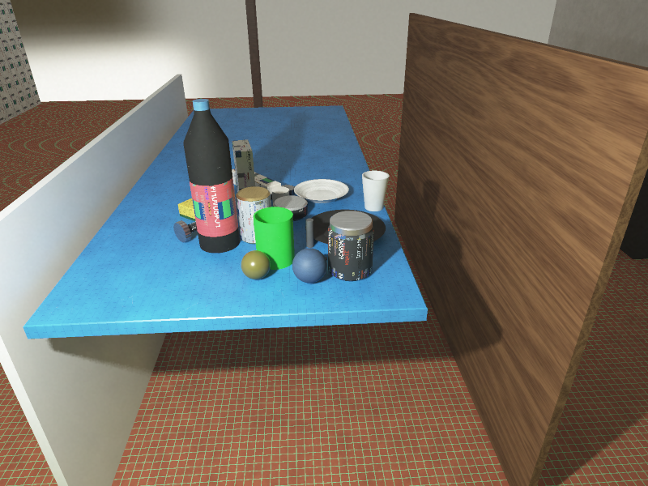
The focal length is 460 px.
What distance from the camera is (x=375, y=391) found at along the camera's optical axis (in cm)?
146.1

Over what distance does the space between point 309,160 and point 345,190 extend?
0.316 meters

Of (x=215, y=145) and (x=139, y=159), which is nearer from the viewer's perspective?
(x=215, y=145)

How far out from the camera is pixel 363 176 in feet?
3.748

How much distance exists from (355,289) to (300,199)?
361 mm

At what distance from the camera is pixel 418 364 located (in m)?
1.565

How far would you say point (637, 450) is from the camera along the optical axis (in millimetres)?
1269

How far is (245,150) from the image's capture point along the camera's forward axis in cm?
109.2

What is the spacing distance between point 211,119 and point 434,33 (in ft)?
3.691

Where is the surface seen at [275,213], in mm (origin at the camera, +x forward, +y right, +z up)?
(956, -100, 61)

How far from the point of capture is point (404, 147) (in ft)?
7.251

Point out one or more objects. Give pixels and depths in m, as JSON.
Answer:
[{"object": "cylinder", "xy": [309, 233], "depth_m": 0.992}, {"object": "jar", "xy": [350, 245], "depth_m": 0.850}, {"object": "ball", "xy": [255, 265], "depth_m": 0.869}, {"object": "cup", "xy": [374, 189], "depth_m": 1.133}]

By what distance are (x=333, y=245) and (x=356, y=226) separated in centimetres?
5.8

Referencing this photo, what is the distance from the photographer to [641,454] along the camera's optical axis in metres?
1.258

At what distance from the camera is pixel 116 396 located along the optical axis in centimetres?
124.4

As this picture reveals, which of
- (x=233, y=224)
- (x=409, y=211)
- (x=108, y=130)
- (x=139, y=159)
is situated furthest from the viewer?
(x=409, y=211)

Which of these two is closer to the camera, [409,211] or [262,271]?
[262,271]

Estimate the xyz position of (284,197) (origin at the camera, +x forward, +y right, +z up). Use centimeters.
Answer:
(116.5, -9.9, 11.5)
